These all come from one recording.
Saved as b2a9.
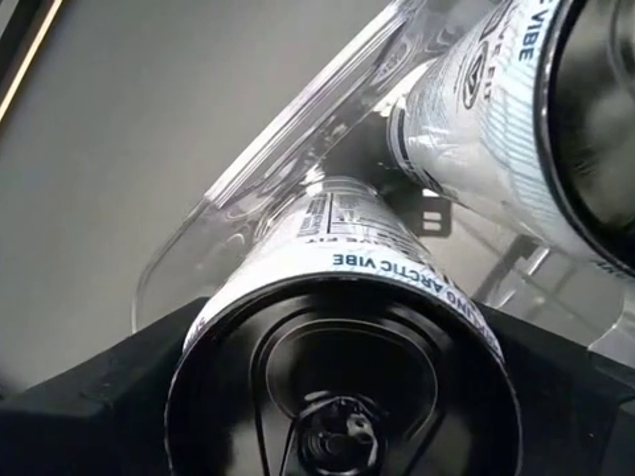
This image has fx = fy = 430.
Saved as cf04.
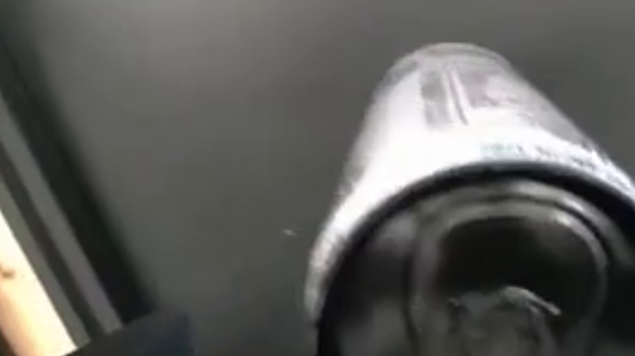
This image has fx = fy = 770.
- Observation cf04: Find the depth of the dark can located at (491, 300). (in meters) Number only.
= 0.109
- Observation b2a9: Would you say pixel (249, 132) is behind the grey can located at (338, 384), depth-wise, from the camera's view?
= yes
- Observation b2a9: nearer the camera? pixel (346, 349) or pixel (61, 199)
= pixel (346, 349)
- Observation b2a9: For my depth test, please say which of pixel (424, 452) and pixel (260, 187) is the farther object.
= pixel (260, 187)
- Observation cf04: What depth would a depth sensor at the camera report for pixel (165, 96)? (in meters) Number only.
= 0.272
